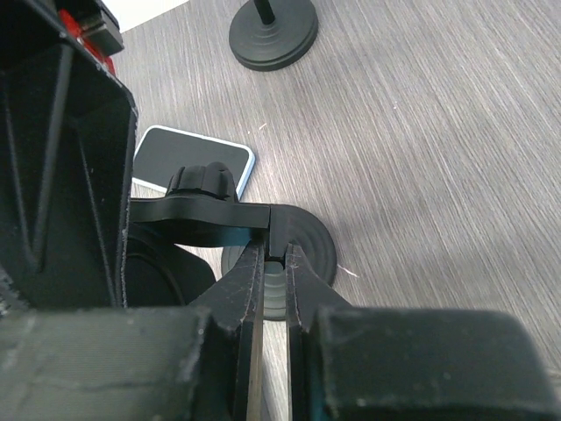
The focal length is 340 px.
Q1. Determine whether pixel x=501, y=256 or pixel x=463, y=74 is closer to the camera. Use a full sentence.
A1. In this photo, of pixel x=501, y=256 and pixel x=463, y=74, the one closer to the camera is pixel x=501, y=256.

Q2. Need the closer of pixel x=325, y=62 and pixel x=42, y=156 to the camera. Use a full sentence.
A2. Checking pixel x=325, y=62 against pixel x=42, y=156, the one with less depth is pixel x=42, y=156.

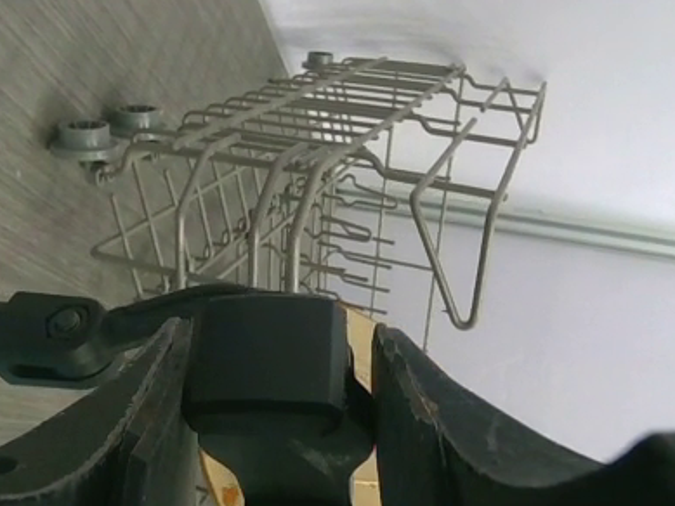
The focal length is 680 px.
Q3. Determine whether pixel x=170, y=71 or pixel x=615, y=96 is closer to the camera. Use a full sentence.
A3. In this photo, of pixel x=170, y=71 and pixel x=615, y=96, the one closer to the camera is pixel x=170, y=71.

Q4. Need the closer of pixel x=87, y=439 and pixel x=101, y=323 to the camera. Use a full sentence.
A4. Checking pixel x=87, y=439 against pixel x=101, y=323, the one with less depth is pixel x=87, y=439.

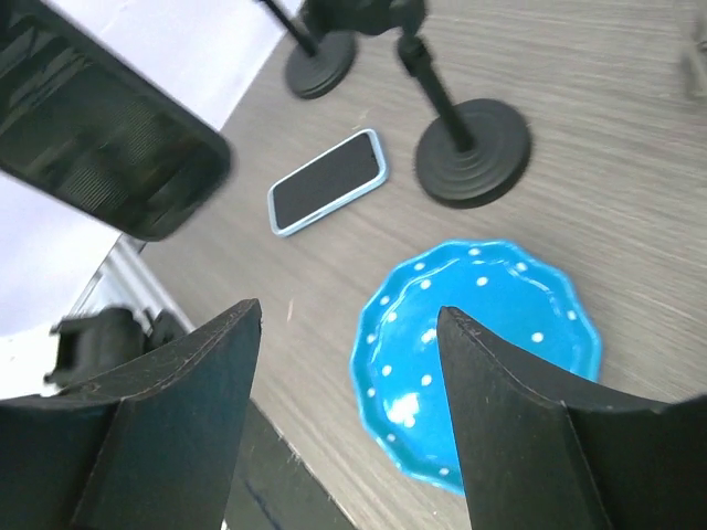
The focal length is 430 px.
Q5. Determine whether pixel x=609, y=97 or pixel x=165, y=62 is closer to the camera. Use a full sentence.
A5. In this photo, of pixel x=609, y=97 and pixel x=165, y=62, the one closer to the camera is pixel x=609, y=97.

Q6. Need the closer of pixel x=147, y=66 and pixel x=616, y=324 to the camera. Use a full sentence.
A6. Checking pixel x=147, y=66 against pixel x=616, y=324, the one with less depth is pixel x=616, y=324.

